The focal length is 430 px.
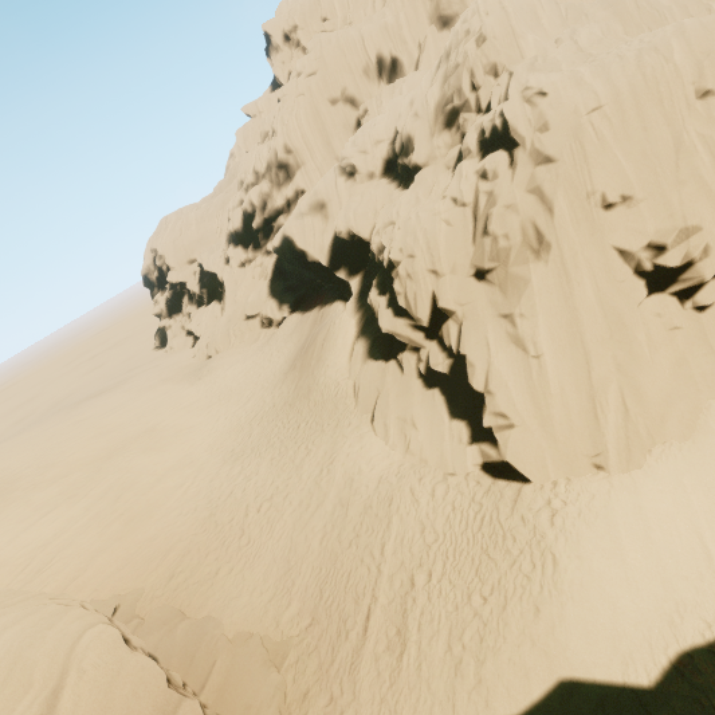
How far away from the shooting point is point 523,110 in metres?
15.6

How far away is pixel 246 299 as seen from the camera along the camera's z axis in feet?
138

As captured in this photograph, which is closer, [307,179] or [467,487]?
[467,487]

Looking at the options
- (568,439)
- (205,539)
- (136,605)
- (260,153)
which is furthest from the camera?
(260,153)

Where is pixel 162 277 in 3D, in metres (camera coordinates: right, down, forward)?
(-28.13, -11.48, 62.98)

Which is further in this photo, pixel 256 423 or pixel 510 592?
pixel 256 423

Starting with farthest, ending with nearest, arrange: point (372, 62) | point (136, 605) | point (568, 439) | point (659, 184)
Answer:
point (372, 62) → point (136, 605) → point (659, 184) → point (568, 439)

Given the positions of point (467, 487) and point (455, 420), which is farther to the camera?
point (455, 420)

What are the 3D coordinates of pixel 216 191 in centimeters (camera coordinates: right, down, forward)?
(-1996, -2341, 6230)

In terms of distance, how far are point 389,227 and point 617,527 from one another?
623 inches

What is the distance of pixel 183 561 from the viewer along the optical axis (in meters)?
15.9

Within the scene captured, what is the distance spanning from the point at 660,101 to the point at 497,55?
27.6ft

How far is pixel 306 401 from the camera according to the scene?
22.0 m

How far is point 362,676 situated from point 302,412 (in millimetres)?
12831

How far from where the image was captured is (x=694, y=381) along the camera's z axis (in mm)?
12046

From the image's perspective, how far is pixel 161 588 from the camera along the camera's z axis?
49.0ft

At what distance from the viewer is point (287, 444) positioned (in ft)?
65.7

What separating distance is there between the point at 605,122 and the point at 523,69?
543 cm

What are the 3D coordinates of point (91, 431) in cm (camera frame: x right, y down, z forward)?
(-1820, 512, 2934)

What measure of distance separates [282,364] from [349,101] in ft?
77.1

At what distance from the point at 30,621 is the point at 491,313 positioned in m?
15.1

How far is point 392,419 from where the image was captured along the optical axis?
17258 millimetres

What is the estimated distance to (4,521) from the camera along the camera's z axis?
20446mm
